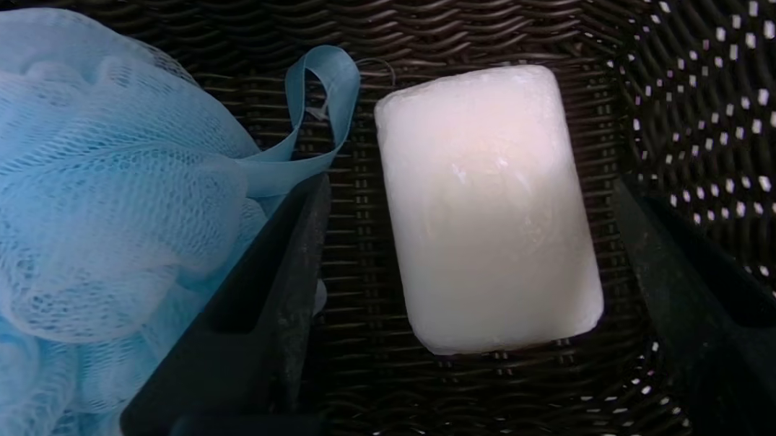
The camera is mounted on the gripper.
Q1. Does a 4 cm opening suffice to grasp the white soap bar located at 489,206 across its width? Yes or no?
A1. no

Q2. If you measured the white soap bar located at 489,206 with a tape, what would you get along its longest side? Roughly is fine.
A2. That's around 9 cm.

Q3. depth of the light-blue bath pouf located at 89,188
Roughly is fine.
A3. That's 9 cm.

